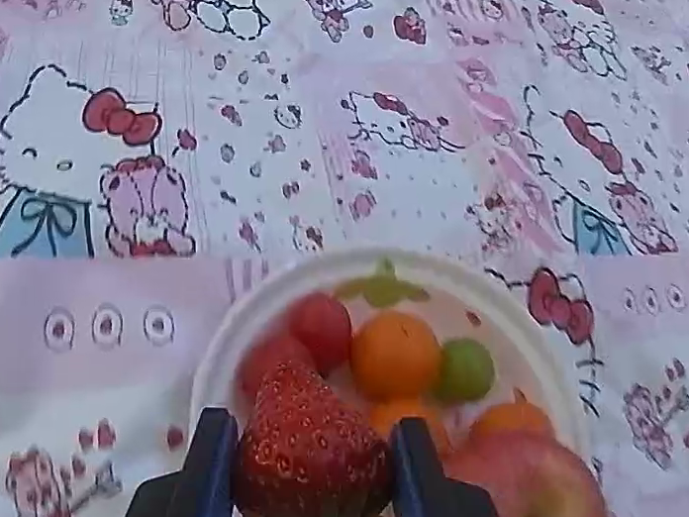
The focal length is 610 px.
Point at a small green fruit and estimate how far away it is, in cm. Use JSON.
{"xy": [466, 370], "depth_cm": 28.7}
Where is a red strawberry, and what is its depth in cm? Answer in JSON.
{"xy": [308, 469], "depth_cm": 10.8}
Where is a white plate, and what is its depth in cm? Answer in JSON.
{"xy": [545, 351], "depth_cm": 30.5}
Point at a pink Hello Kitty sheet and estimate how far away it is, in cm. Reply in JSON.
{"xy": [130, 157], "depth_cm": 29.7}
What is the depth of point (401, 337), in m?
0.27
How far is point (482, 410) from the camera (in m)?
0.30
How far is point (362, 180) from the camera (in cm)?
33.3
